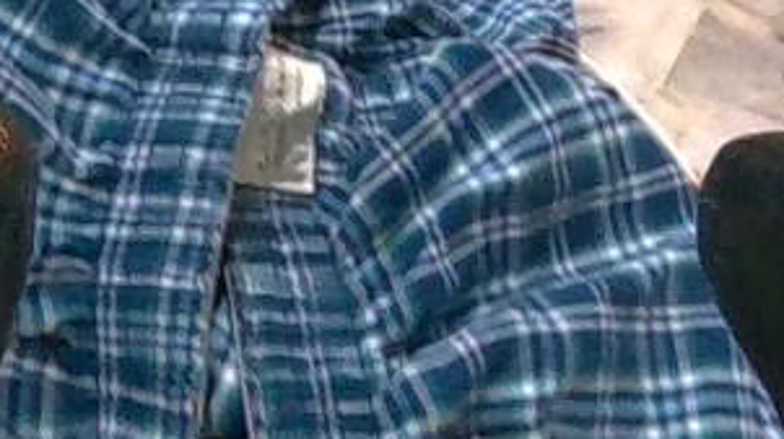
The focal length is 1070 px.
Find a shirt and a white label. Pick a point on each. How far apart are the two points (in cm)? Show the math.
Shirt: pixel (375, 383), depth ~ 23.5 cm
White label: pixel (279, 138), depth ~ 26.6 cm
Gap in the image plane ~ 5.7 cm
Depth gap = 26.6 - 23.5 = 3.1 cm
Straight-line distance = sqrt(gap in the image plane**2 + depth gap**2) = sqrt(5.7**2 + 3.1**2) = 6.5 cm
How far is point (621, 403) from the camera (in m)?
0.252
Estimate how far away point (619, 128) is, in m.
0.281
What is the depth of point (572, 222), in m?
0.272
